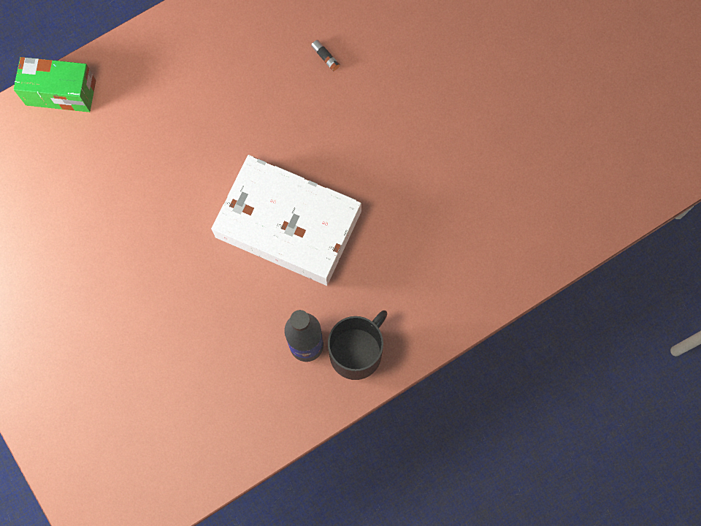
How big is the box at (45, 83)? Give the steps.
True size ≈ 13.8 cm
Edge pixels: (15, 80), (94, 88)
Size in pixels = √((94 - 15)² + (88 - 80)²) = 79 px
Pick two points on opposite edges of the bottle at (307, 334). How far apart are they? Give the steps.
True size ≈ 5.8 cm
Edge pixels: (287, 341), (321, 330)
Size in pixels = √((321 - 287)² + (341 - 330)²) = 36 px
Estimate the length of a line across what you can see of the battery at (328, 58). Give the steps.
True size ≈ 7.0 cm
Edge pixels: (313, 41), (337, 68)
Size in pixels = √((337 - 313)² + (68 - 41)²) = 36 px
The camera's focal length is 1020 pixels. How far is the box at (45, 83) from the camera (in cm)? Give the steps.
Depth = focal length · true size / size in pixels = 1020 · 13.8 / 79 = 178.2 cm
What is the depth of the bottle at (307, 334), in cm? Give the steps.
Depth = focal length · true size / size in pixels = 1020 · 5.8 / 36 = 164.3 cm
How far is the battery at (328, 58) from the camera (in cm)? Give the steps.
Depth = focal length · true size / size in pixels = 1020 · 7.0 / 36 = 198.3 cm
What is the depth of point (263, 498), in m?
2.625
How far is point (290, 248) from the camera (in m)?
1.784
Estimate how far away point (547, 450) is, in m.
2.652
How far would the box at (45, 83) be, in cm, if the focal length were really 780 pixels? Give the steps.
Depth = focal length · true size / size in pixels = 780 · 13.8 / 79 = 136.3 cm
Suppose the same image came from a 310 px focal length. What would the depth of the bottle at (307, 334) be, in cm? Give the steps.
Depth = focal length · true size / size in pixels = 310 · 5.8 / 36 = 49.9 cm
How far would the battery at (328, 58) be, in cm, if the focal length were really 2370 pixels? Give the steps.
Depth = focal length · true size / size in pixels = 2370 · 7.0 / 36 = 460.8 cm
